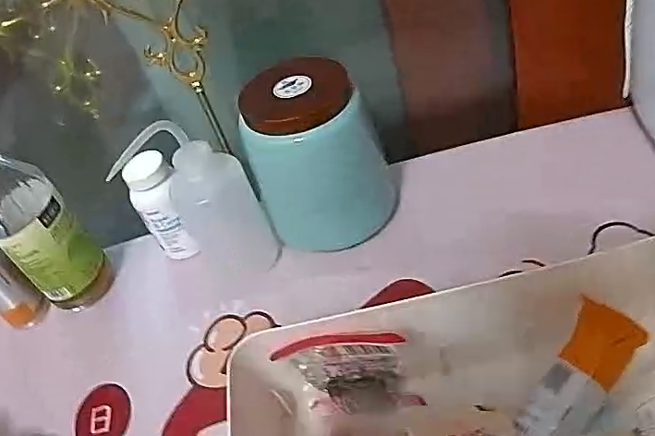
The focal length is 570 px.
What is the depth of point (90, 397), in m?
0.472
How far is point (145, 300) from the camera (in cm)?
52.2
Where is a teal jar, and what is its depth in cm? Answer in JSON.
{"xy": [319, 166], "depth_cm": 41.1}
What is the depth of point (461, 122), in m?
0.544
